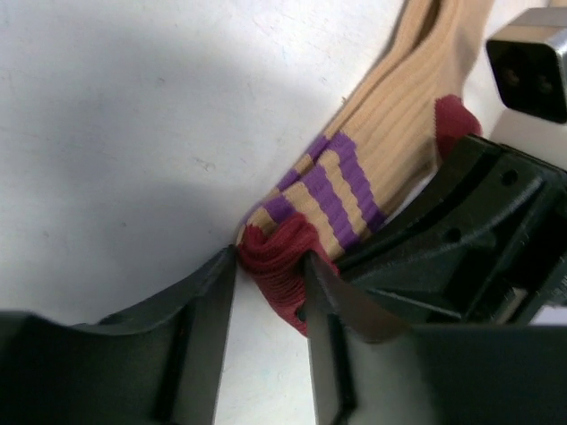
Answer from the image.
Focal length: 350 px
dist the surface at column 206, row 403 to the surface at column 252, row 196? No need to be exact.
0.08 metres.

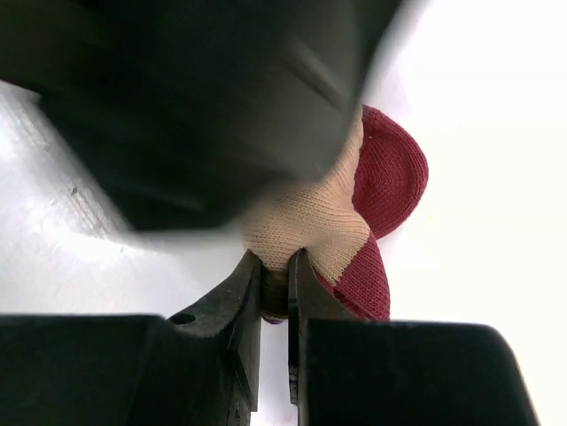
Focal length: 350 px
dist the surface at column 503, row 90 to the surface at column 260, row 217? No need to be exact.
0.17 metres.

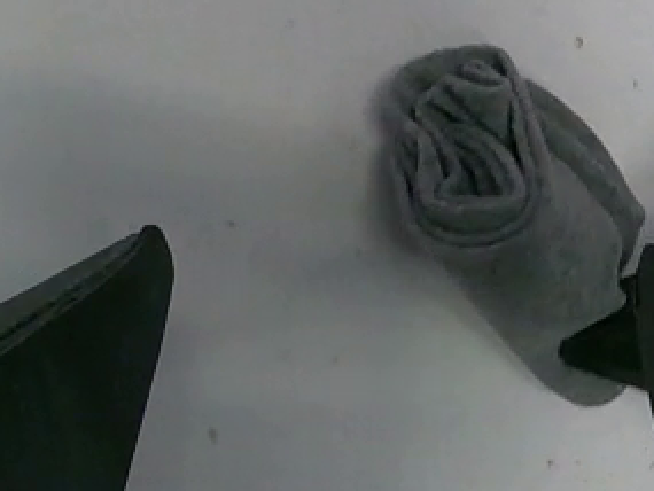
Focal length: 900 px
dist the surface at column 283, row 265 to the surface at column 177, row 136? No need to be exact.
0.04 metres.

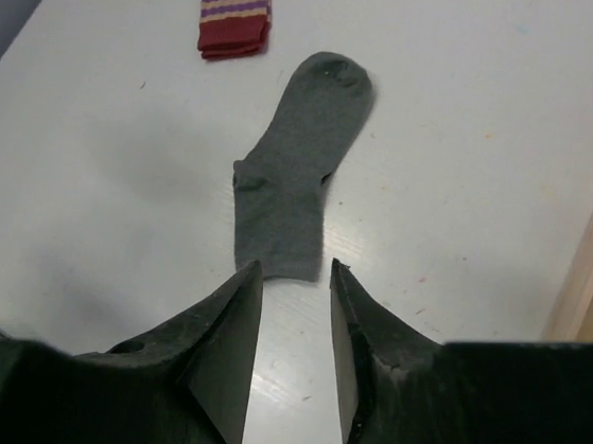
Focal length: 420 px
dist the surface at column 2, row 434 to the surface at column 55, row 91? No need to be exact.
0.59 metres.

